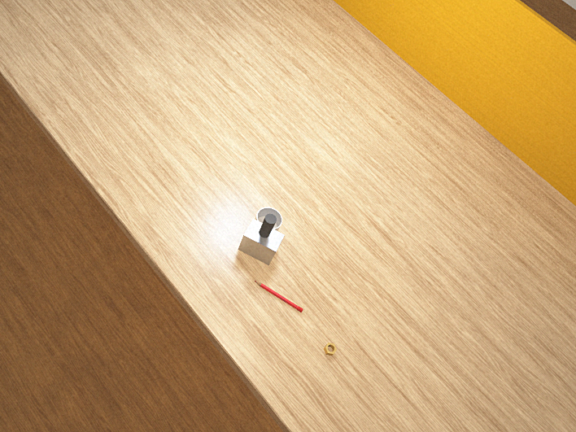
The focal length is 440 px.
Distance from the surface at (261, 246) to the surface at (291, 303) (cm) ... 11.9
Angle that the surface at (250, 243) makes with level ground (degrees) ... 89
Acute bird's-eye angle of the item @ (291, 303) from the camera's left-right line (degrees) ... 28
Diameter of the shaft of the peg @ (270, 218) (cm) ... 2.2
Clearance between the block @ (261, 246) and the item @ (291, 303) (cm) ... 4.3
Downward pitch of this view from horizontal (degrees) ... 52
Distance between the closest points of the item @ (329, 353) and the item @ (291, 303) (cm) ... 7.2
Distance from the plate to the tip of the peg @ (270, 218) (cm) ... 4.9
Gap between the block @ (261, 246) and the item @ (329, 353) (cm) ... 18.2
